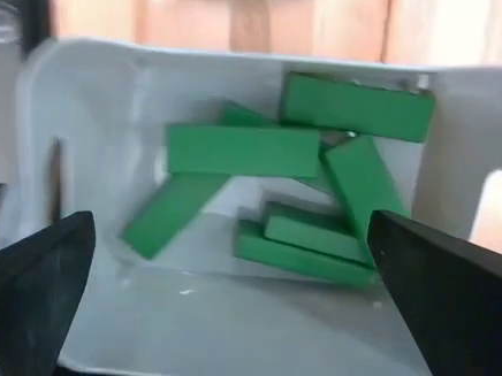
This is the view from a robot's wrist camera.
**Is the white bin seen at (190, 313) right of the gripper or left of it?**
Left.

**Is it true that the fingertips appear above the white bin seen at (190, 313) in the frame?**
Yes.

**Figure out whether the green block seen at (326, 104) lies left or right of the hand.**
Right.

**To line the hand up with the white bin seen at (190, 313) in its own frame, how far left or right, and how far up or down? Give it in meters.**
0.018 m left; 0.082 m down.

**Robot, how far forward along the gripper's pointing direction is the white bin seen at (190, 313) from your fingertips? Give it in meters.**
0.057 m.

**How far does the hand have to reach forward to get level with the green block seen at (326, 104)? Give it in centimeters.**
9.3 cm.

